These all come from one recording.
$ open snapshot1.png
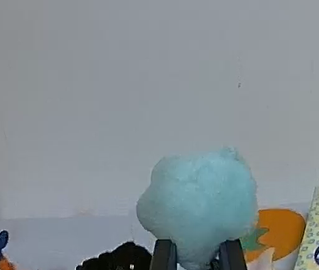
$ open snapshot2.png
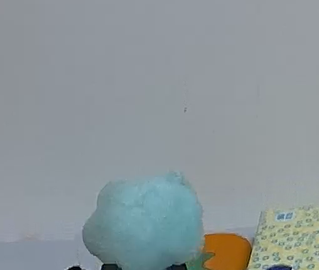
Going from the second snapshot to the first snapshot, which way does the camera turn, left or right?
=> left
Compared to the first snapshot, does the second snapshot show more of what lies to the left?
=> no
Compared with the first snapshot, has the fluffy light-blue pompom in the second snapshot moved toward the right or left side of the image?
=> left
